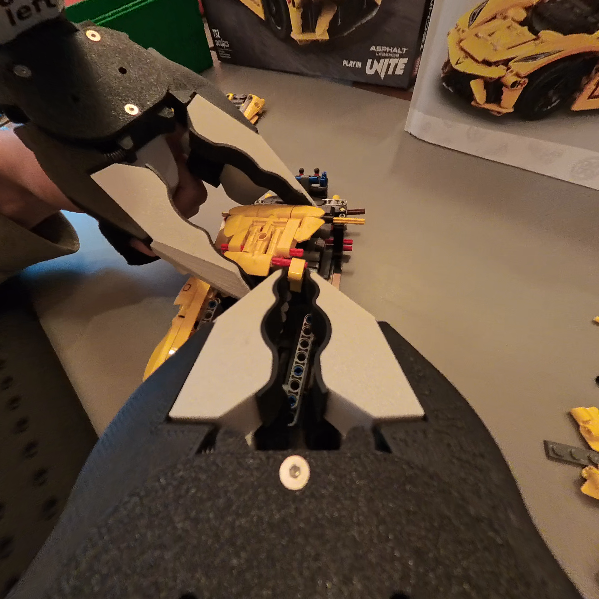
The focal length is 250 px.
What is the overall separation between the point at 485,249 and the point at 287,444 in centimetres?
21.7

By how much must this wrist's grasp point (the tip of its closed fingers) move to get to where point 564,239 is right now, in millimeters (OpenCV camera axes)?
(215, -34, 51)

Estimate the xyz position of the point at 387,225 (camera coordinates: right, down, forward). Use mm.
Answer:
(83, -70, 237)

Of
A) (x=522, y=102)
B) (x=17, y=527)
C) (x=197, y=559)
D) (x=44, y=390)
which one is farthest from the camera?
(x=522, y=102)

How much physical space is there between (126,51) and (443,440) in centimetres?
21.9

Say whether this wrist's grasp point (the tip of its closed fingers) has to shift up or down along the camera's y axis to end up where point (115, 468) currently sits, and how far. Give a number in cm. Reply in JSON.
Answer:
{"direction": "down", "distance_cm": 5.1}

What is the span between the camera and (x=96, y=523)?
46mm

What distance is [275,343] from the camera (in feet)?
0.518

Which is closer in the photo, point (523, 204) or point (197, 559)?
point (197, 559)

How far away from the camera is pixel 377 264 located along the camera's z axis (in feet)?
0.715

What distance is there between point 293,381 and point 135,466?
9.4 cm

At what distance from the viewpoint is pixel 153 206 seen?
0.127 metres

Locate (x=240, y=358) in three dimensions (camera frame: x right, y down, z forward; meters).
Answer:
(-0.019, 0.019, 0.080)

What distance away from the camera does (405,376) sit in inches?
2.91

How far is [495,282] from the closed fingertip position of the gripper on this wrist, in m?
0.158

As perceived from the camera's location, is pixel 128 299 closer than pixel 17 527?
No

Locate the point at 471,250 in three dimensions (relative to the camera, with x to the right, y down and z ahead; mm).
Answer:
(144, -41, 211)

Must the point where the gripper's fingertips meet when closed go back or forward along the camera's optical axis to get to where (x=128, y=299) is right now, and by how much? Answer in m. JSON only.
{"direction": "forward", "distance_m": 0.088}

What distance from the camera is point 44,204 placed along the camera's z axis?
196 millimetres

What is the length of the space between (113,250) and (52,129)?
189 mm

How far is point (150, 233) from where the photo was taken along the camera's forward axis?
0.125m

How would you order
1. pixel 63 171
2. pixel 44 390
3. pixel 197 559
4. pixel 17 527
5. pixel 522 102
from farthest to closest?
pixel 522 102 > pixel 44 390 > pixel 17 527 > pixel 63 171 > pixel 197 559

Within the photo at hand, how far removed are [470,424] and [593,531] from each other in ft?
0.484

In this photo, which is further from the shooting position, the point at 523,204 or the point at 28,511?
the point at 523,204

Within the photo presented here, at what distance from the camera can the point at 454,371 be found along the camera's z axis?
16.9 cm

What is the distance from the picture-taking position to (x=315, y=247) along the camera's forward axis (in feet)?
0.613

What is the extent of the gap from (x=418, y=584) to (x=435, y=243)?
22.8 cm
